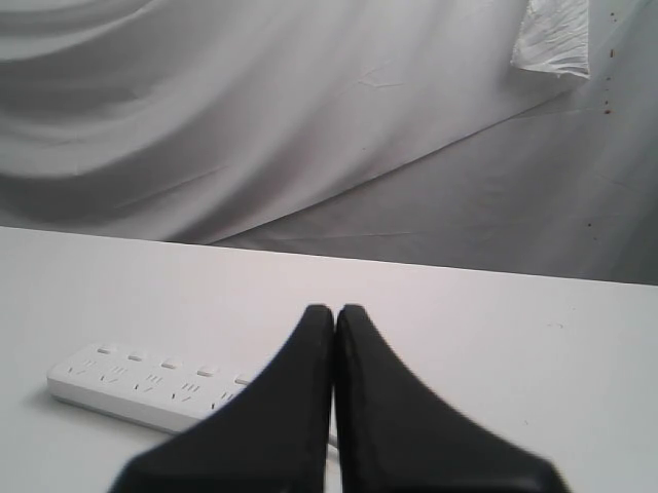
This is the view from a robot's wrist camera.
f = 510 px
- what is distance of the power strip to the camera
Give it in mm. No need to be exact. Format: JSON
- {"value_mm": 451}
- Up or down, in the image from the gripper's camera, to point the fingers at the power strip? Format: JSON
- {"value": "down"}
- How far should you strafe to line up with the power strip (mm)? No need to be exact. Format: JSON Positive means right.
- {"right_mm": -144}
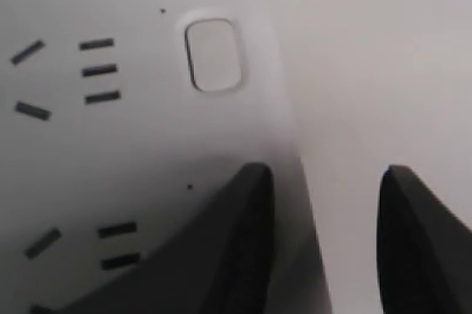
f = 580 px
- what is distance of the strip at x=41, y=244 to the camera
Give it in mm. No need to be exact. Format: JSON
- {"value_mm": 114}
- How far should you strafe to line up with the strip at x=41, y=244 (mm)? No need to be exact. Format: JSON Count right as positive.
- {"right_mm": -55}
